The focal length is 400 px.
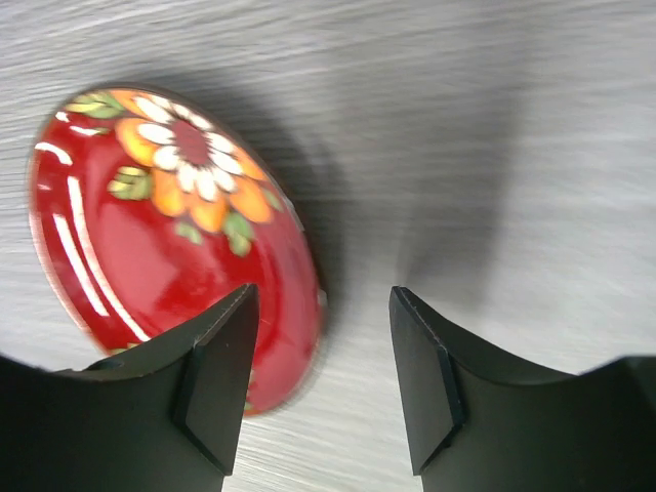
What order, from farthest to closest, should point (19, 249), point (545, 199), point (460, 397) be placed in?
point (19, 249) > point (545, 199) > point (460, 397)

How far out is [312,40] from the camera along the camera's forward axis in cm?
12.9

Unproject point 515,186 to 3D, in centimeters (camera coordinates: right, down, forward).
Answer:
(5.8, -1.8, 12.4)

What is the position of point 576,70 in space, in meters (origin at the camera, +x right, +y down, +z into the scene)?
(0.066, -0.047, 0.106)

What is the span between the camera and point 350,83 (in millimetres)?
130

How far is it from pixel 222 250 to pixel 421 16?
11.4 centimetres

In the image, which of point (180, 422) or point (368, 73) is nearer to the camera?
point (180, 422)

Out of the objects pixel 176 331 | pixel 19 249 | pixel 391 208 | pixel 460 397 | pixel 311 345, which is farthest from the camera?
pixel 19 249

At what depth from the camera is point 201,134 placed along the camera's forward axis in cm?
14.6

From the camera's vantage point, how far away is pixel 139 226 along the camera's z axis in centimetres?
18.3

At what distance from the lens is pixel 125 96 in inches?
5.77

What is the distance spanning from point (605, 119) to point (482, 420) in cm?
9.4

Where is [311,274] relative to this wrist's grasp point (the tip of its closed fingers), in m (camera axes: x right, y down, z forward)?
(-0.004, -0.007, 0.003)

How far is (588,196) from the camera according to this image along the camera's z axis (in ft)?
0.385

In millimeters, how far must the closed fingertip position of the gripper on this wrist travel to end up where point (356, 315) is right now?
25

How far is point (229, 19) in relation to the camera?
0.449 ft

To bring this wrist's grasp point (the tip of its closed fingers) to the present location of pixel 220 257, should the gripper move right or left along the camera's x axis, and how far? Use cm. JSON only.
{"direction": "left", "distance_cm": 4.4}

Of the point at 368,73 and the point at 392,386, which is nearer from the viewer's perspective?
the point at 368,73

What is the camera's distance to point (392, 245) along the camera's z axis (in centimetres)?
14.8

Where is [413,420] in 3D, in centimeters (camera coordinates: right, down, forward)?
(2.3, 4.7, 10.8)

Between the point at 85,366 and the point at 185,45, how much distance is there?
22.8 cm

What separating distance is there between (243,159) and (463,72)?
7.7cm

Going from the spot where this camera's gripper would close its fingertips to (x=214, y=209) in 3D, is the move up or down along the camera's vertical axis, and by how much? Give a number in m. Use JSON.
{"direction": "up", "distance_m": 0.033}

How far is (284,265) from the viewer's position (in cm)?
15.8

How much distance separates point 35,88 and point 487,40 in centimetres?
19.6

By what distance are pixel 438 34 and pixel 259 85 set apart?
63 mm

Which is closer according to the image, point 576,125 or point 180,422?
point 180,422
